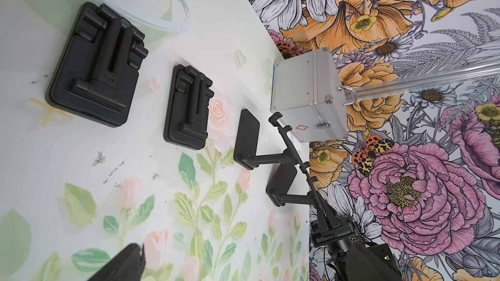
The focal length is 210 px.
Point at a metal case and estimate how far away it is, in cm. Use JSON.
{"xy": [311, 98], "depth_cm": 54.4}
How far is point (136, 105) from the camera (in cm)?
27.1
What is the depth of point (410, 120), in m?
0.78
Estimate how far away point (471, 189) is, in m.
0.65
